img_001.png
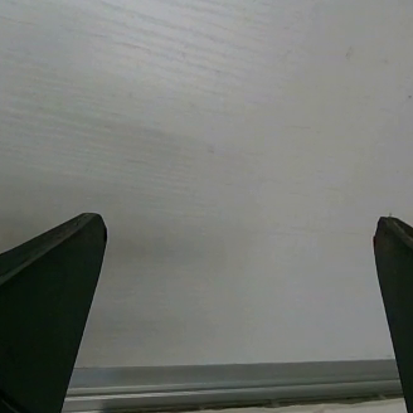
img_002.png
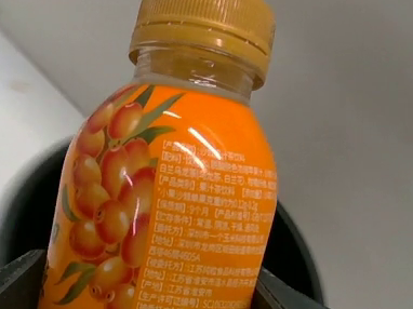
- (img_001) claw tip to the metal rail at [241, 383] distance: 0.21 meters
